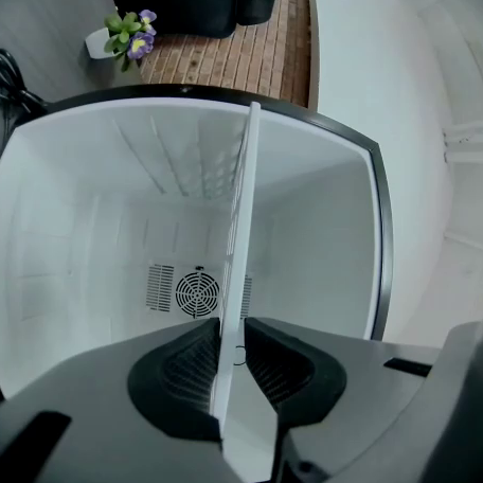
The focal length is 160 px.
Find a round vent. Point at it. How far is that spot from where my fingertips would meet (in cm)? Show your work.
Where the fingertips would meet: at (243, 313), depth ≈ 11.0 cm
Round vent: at (197, 291), depth ≈ 27.3 cm
Forward = object depth − fingertip depth = 27.3 − 11.0 = 16.3 cm
Right of the fingertips ≈ -7.0 cm
Down from the fingertips ≈ 3.8 cm
Total distance = √(forward² + right² + down²) = √(16.3² + (-7.0)² + 3.8²) = 18.1 cm
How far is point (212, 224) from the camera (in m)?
0.298
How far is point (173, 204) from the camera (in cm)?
29.1
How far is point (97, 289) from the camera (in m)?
0.256
